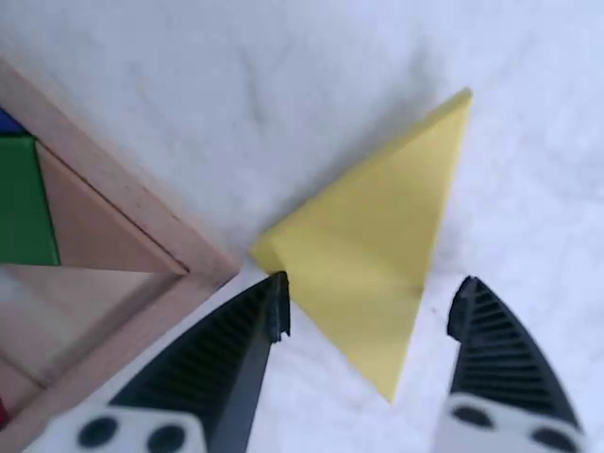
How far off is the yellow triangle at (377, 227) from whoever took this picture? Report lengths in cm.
The yellow triangle at (377, 227) sits about 12.2 cm away.
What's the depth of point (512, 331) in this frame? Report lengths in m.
Point (512, 331) sits about 0.097 m away.
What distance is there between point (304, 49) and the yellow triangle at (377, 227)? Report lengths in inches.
Around 2.0 in.
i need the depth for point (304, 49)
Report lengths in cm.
10.8 cm or so.
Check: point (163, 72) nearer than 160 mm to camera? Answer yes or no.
yes
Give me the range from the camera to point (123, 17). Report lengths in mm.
The camera is 109 mm from point (123, 17).
